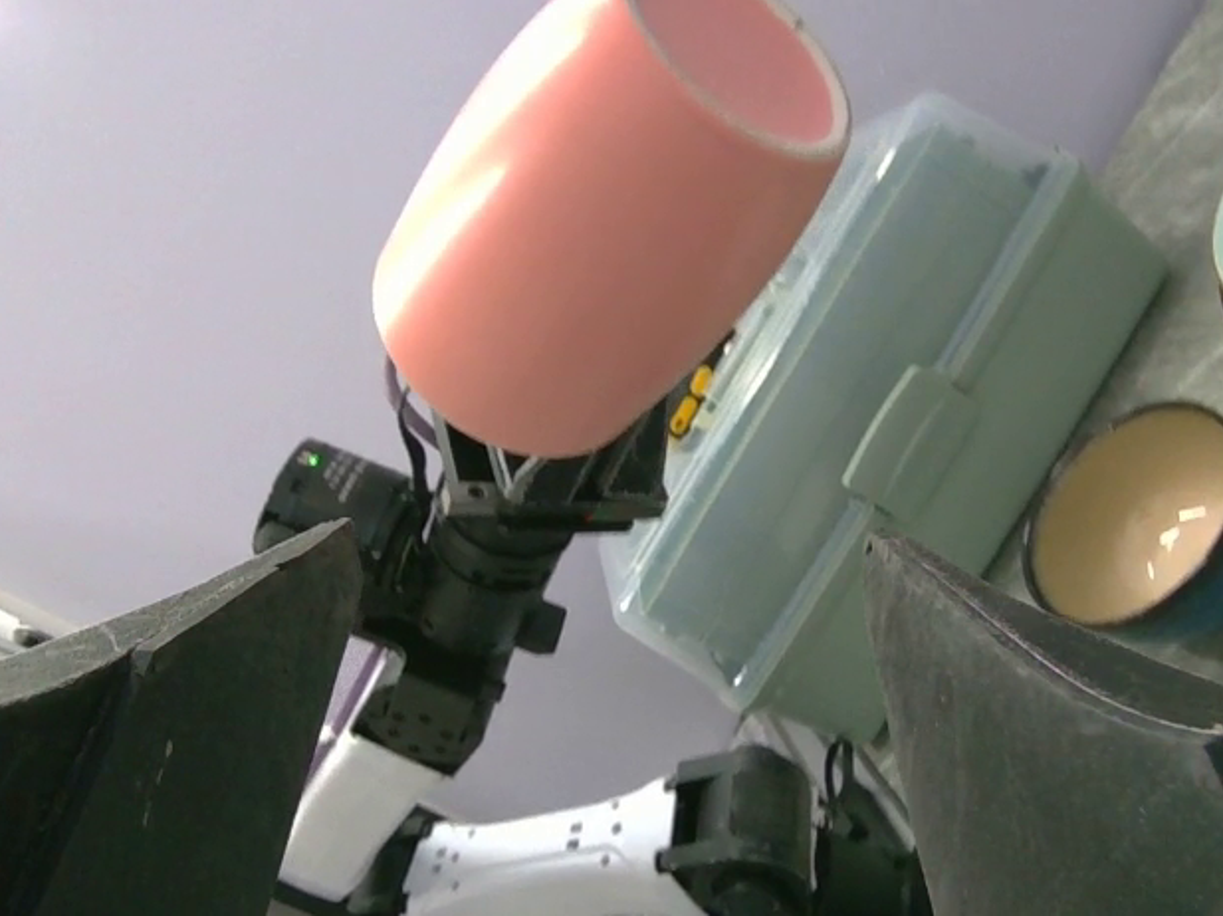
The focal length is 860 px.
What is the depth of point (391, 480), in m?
0.365
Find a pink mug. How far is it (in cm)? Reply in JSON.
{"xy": [621, 187], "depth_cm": 15.9}
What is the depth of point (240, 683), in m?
0.106
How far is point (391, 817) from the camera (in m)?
0.437
